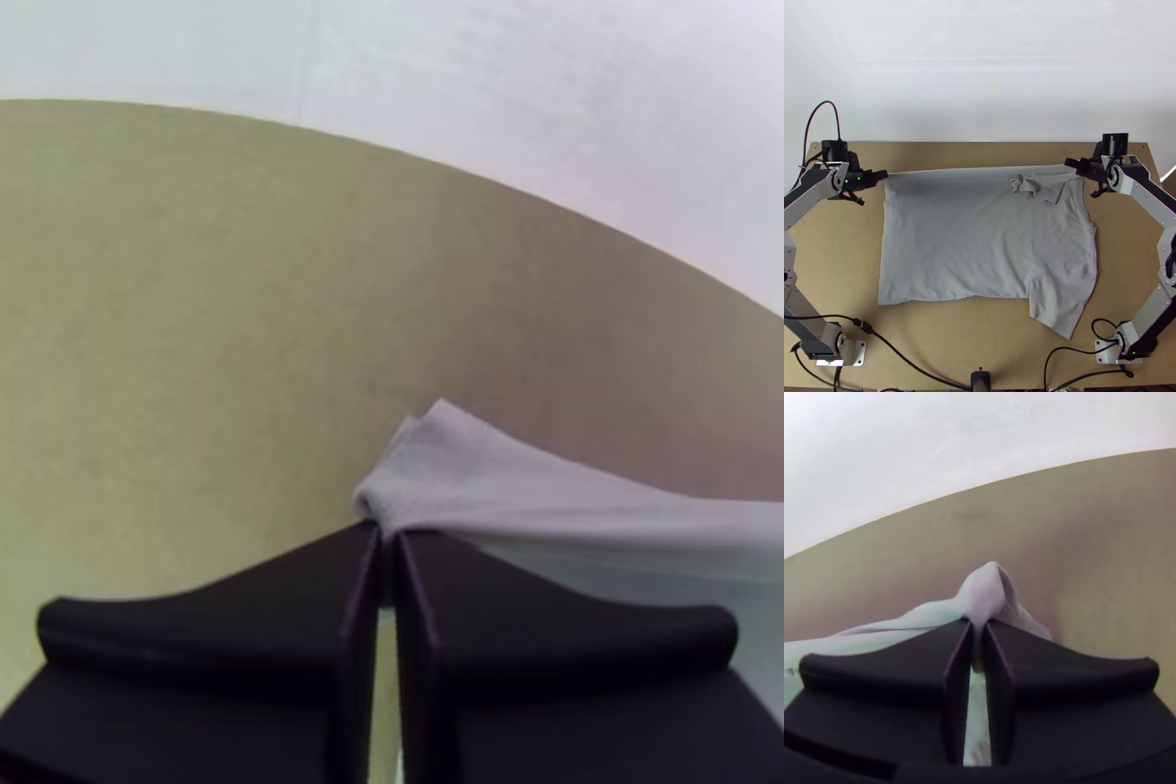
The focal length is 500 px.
Say whether pixel column 125, row 114 sits closer to the lens than pixel column 141, row 468 does. (yes/no)
no
Can you tell if pixel column 546, row 350 is more than 33 cm away from the camera? (yes/no)
no
Give me the depth of pixel column 420, row 342.
20.3 cm
Estimate depth: pixel column 563, row 34.
18.7 cm
does pixel column 394, row 314 sit further than 30 cm away from the lens
(yes/no)
no
